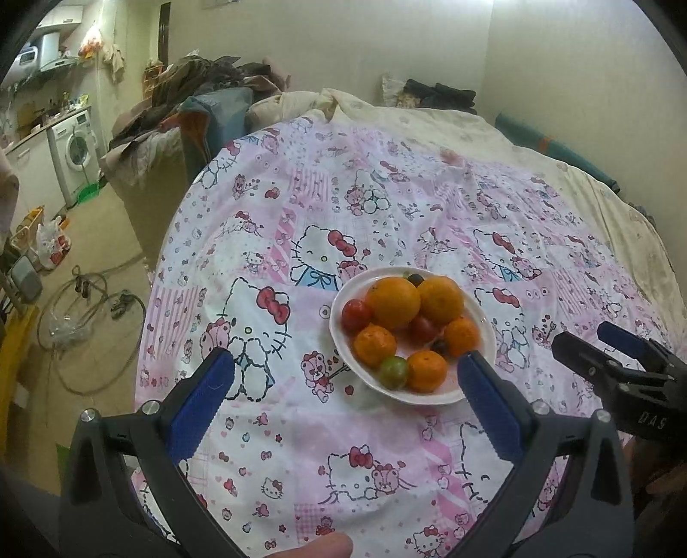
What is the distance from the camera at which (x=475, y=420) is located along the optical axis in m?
0.223

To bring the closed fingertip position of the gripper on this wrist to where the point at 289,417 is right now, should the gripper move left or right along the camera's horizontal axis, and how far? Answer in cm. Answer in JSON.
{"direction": "left", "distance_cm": 4.8}

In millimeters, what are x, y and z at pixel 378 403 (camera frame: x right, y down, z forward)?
(33, 124, 234)

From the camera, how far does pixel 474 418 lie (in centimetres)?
22.5

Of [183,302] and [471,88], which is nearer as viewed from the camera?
[183,302]

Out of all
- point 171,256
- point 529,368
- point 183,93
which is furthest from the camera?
point 183,93

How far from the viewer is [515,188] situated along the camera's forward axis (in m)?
0.668

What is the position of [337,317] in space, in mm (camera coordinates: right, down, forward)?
(-8, 45, 283)

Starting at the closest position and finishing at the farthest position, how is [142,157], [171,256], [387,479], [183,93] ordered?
1. [387,479]
2. [171,256]
3. [142,157]
4. [183,93]

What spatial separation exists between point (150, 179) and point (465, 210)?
2.649 ft

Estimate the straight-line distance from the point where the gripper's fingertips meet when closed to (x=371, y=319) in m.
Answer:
0.150

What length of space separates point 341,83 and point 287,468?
169.8cm

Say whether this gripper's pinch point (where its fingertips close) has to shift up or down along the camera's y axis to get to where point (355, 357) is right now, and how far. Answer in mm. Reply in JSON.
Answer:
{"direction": "down", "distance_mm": 46}

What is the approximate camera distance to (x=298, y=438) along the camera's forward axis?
0.630ft

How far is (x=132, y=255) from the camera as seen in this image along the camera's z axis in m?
0.981

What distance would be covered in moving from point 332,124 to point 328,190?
36.9cm

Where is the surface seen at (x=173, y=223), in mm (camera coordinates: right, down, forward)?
(-256, -78, 330)

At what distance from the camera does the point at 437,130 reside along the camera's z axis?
1062 mm

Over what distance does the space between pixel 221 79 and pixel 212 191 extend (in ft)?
1.844

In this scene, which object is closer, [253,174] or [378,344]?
[378,344]

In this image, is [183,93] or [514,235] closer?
[514,235]

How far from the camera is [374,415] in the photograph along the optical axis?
225 millimetres

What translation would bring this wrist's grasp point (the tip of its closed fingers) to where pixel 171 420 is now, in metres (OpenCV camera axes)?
(-0.051, 0.008, -0.073)

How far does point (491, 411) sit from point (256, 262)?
0.978 feet

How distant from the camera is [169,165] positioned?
558 millimetres

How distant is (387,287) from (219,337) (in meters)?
0.184

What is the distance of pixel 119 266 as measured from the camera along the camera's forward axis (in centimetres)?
92.4
